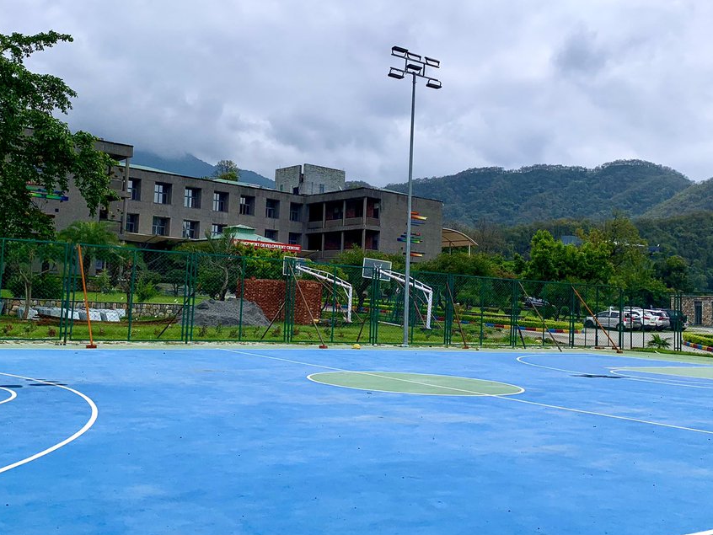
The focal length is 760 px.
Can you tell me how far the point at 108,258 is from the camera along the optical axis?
26.9 metres

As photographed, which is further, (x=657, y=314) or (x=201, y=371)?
(x=657, y=314)

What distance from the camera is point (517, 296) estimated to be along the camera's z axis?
30.3m

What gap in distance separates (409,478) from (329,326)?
935 inches

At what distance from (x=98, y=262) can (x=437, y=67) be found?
123 ft

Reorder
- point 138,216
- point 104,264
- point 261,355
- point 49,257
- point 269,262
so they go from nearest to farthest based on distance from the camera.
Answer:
1. point 261,355
2. point 49,257
3. point 269,262
4. point 104,264
5. point 138,216

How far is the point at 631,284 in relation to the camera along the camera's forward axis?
65.2m

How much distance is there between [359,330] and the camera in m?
27.4

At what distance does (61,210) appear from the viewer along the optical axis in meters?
59.1

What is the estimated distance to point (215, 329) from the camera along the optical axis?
26991 millimetres

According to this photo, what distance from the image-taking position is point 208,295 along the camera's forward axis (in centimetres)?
3827

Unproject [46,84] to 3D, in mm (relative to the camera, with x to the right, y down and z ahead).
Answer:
(-12050, -7111, 28929)

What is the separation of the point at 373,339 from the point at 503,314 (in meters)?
7.00

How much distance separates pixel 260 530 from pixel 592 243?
66392mm

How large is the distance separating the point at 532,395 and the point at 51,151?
21.8 m

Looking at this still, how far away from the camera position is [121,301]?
30939 mm

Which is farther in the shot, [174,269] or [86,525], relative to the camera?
[174,269]

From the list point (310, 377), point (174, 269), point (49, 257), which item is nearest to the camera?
point (310, 377)

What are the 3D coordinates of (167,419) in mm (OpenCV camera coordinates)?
(-2283, 1838, 9147)

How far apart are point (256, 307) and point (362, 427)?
77.0 feet

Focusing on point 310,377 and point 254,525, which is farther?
point 310,377

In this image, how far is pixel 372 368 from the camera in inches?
698

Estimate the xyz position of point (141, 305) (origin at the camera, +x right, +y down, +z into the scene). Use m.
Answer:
(-8.02, 1.41, 28.07)
